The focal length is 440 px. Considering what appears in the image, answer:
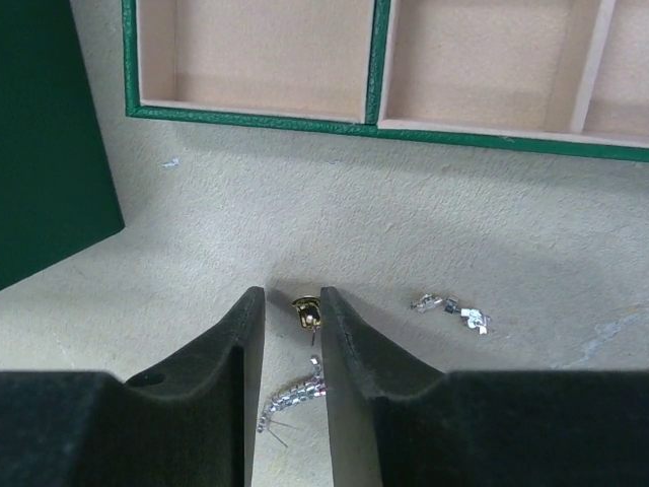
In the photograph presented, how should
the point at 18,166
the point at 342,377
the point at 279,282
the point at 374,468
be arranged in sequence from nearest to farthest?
1. the point at 374,468
2. the point at 342,377
3. the point at 18,166
4. the point at 279,282

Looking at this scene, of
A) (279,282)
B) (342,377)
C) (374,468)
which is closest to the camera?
(374,468)

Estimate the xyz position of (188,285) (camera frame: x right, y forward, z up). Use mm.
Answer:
(-50, 159, -16)

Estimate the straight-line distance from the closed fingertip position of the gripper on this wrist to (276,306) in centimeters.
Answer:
1.1

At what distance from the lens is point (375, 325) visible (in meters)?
0.154

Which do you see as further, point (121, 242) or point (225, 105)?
point (121, 242)

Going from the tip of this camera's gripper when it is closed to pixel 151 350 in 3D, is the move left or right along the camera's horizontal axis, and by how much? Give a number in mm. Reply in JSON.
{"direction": "left", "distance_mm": 58}

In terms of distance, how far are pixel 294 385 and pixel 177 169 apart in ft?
0.294

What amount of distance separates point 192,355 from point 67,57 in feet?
0.349

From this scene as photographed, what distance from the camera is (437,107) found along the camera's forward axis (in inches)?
4.97

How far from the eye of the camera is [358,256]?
0.147 meters

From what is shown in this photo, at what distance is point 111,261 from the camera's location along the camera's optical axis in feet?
0.528

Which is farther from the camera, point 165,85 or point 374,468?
point 165,85

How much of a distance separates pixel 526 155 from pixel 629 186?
3.0 centimetres

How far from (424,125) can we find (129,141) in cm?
9.8

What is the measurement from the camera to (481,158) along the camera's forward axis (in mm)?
133

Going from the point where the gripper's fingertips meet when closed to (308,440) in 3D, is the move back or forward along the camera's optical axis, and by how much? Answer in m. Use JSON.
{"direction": "forward", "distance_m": 0.024}

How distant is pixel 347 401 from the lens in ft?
0.247

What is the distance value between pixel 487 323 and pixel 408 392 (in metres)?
0.089

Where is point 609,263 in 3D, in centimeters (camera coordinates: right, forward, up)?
(8.6, 13.7, -0.6)

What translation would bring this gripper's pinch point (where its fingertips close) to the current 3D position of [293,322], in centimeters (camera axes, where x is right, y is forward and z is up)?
(0.0, 0.9, -1.1)

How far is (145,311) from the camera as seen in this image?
166 mm

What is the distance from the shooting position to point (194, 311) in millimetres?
162

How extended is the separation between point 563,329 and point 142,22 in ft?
0.509

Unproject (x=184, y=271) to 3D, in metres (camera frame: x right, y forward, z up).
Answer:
(-0.051, 0.158, -0.010)

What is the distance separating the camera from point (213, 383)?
6.8 cm

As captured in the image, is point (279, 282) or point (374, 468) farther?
point (279, 282)
